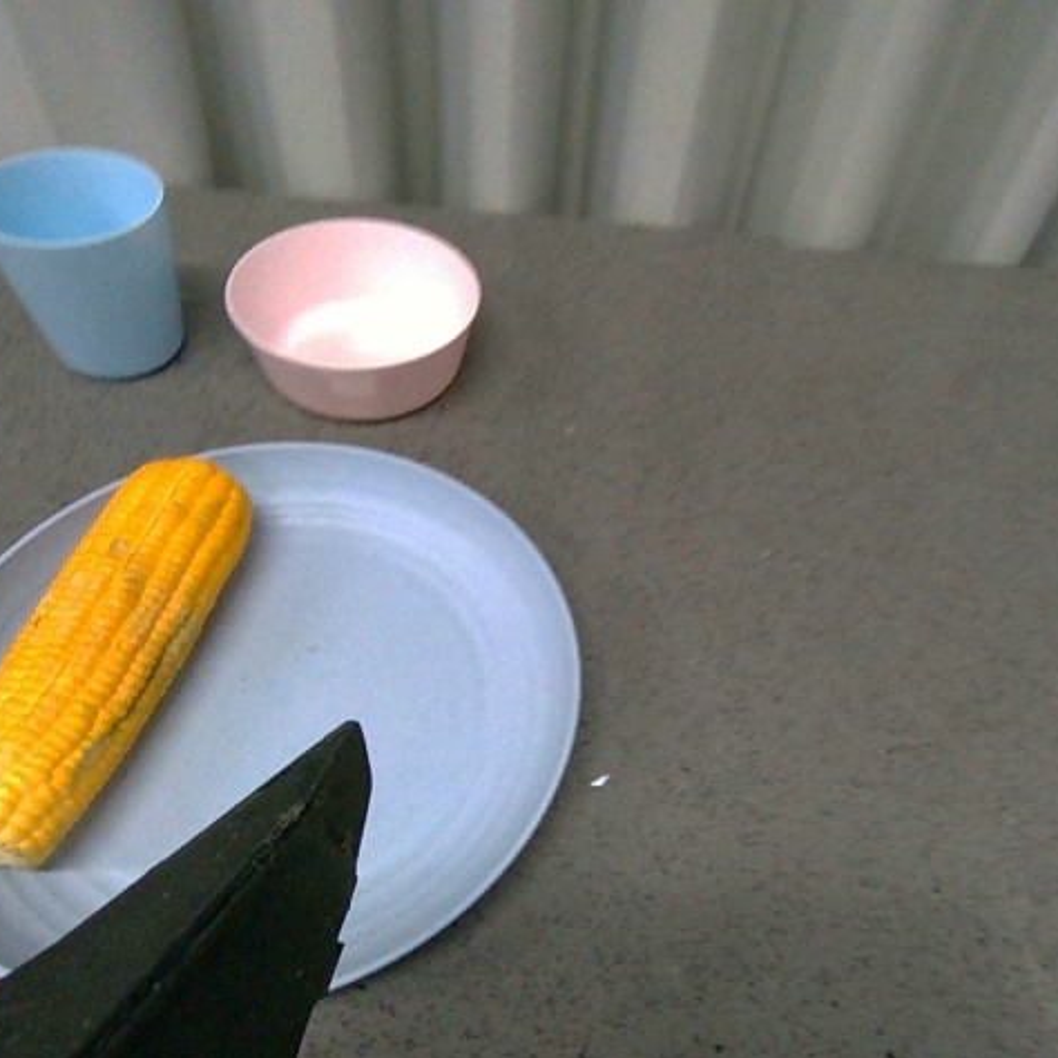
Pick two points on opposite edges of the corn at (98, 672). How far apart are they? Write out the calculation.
True size: about 4.8 cm
Endpoints: (25, 626), (153, 707)
Size in the image = sqrt((153 - 25)^2 + (707 - 626)^2) = 151 px
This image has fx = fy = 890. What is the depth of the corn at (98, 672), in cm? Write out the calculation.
Depth = focal length * true size / size in the image = 890 * 4.8 / 151 = 28.3 cm
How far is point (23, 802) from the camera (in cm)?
26.0
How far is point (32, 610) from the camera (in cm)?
32.5
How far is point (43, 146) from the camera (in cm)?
51.1
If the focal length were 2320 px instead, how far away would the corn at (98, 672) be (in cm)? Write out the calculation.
Depth = focal length * true size / size in the image = 2320 * 4.8 / 151 = 73.7 cm
